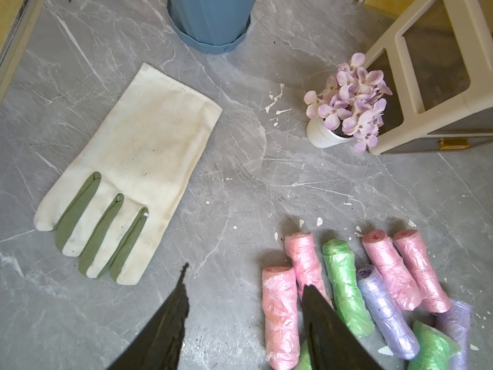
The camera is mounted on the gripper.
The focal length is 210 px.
(1) Measuring each object's horizontal distance from the right edge of the image, which is farther, the glove or the purple roll near (399, 338)?
Solution: the glove
(2) Imagine showing someone this image flipped left-to-right; which object would they see farther right, the purple roll near (399, 338) or the glove?
Solution: the glove
